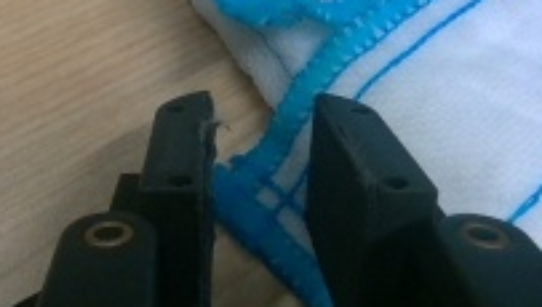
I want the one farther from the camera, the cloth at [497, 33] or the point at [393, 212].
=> The cloth at [497, 33]
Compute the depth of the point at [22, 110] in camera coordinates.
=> 11.1cm
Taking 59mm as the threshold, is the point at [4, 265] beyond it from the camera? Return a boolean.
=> True
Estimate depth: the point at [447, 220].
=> 7.3cm
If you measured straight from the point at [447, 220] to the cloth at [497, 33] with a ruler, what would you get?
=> 4.4cm
